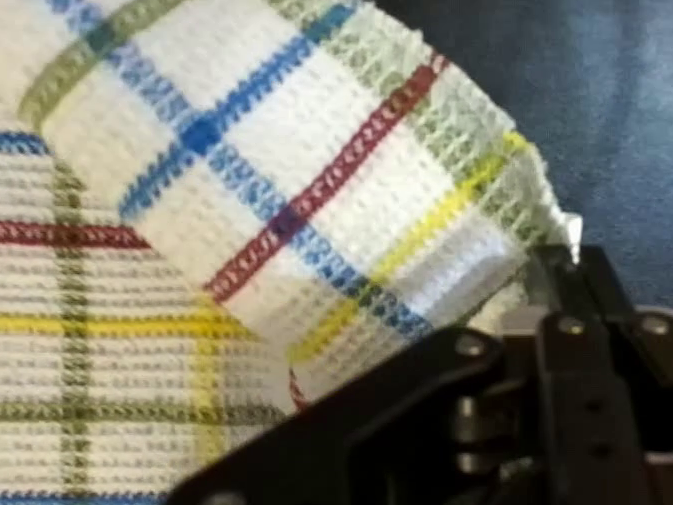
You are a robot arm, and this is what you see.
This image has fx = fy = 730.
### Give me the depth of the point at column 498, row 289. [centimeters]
Depth: 16.9 centimetres.

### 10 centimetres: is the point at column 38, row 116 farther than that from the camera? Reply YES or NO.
YES.

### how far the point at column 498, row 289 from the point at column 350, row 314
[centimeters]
My estimate is 3.5 centimetres.

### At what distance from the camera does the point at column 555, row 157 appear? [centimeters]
Somewhere near 21.4 centimetres.

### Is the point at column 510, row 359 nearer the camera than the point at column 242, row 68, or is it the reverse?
The point at column 510, row 359 is closer.

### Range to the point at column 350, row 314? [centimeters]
The camera is 16.8 centimetres from the point at column 350, row 314.

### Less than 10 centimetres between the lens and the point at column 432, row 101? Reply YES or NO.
NO.

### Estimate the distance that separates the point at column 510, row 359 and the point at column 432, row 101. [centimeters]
Roughly 6.6 centimetres in a straight line.

